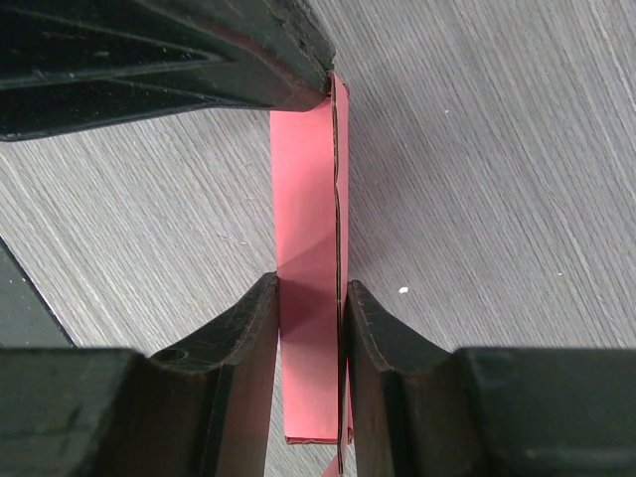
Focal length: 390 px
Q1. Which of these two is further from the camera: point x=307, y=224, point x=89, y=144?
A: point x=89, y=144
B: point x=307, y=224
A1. A

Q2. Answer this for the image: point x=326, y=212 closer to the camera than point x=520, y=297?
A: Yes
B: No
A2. A

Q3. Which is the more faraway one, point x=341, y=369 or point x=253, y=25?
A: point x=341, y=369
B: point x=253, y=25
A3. A

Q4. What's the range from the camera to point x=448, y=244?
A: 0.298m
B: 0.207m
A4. B

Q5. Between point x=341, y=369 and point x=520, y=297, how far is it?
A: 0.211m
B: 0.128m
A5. B

